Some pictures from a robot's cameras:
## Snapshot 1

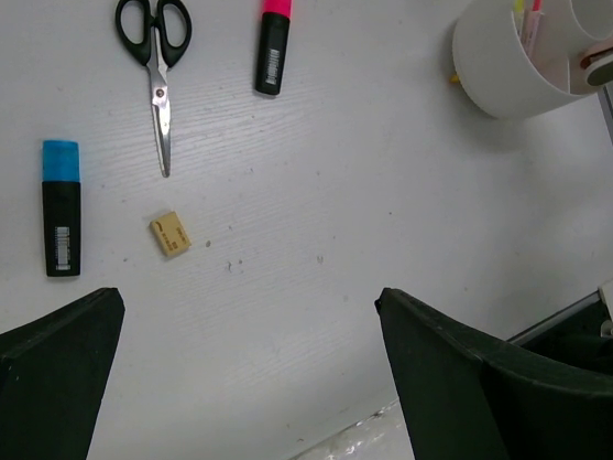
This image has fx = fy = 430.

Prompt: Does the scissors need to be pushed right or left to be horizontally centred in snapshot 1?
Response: Right

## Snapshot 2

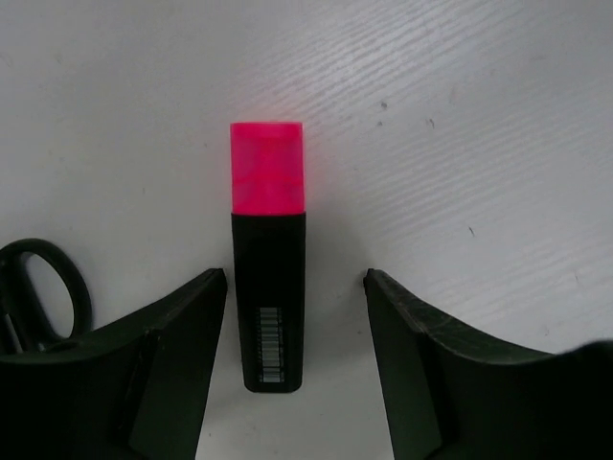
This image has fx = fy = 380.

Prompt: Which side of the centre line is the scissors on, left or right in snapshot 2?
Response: Left

